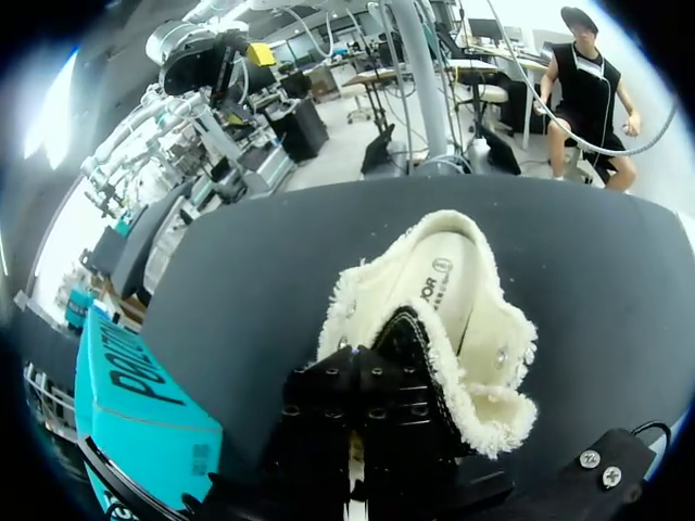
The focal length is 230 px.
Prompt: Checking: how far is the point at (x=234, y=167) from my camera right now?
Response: 174.9 cm, roughly.

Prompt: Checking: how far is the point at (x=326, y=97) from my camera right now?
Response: 293.1 cm, roughly.

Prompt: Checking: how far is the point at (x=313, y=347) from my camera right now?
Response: 20.5 cm, roughly.

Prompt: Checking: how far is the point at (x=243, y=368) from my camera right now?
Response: 21.3 cm, roughly.

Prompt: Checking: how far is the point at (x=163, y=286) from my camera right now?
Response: 36.5 cm, roughly.

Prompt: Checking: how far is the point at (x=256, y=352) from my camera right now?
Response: 21.9 cm, roughly.

